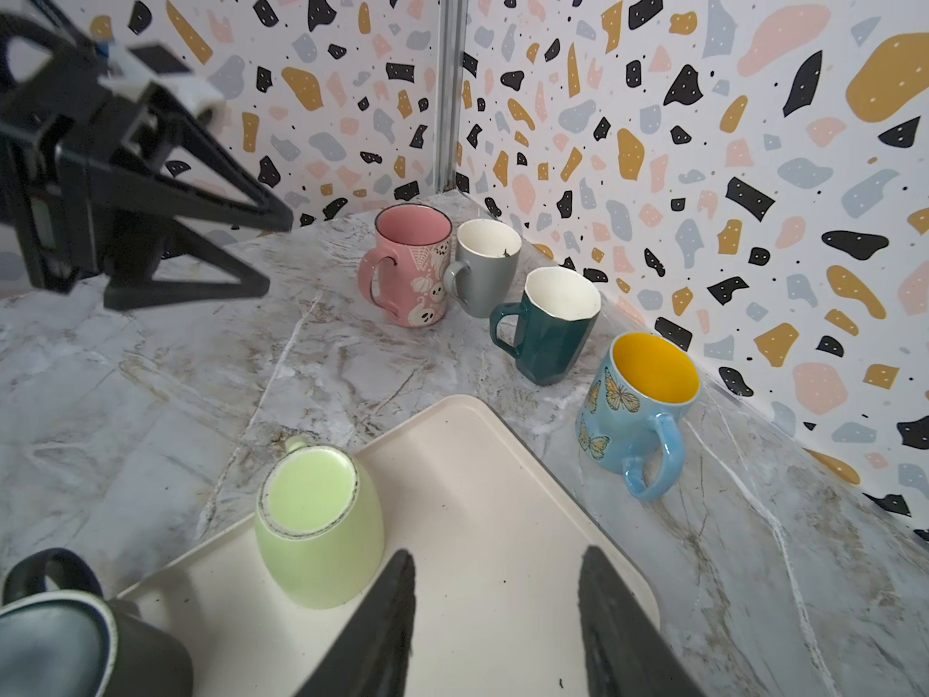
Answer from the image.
Question: Does a tool sliding straight from the pale green mug at pixel [319, 514] to the teal cup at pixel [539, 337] move toward the image's left edge? Format: JSON
Answer: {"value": "no"}

Question: I want to add a text label beside the handle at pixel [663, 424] on its side away from the gripper. Should it go to the right or left of the handle? Format: JSON
Answer: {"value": "right"}

Question: In a pixel editor, which arrow, right or left, would you hold to drag a marker placed on the handle over to the pale green mug at pixel [319, 514]? Format: JSON
Answer: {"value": "left"}

